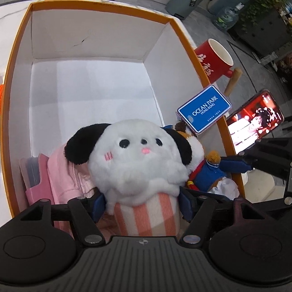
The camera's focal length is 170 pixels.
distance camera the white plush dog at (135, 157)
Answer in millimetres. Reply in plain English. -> From the lens, the white plush dog at (135, 157) is about 109 mm away.
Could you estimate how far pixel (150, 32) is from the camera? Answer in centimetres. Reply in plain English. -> Pixel (150, 32) sits 22.5 cm from the camera.
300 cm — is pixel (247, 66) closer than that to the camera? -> yes
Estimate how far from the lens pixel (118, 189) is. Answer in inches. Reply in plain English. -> From the lens, pixel (118, 189) is about 4.1 in away.
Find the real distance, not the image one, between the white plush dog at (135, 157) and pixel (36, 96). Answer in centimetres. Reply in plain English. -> The 3D distance between the white plush dog at (135, 157) and pixel (36, 96) comes to 18.8 cm.
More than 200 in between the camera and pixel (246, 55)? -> no
